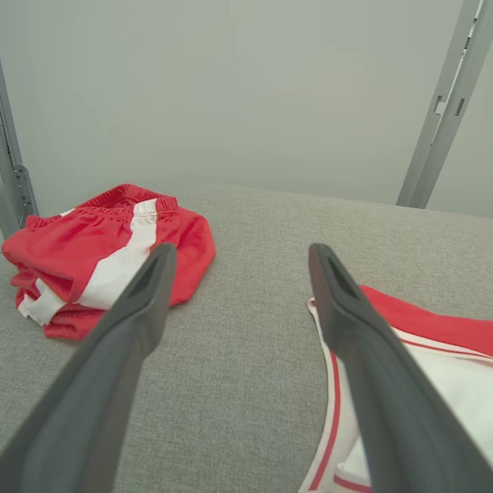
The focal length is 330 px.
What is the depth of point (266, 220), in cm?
41.9
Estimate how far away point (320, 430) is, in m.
0.208
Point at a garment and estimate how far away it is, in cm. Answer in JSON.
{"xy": [77, 252], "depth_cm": 26.7}
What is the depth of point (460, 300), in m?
0.306
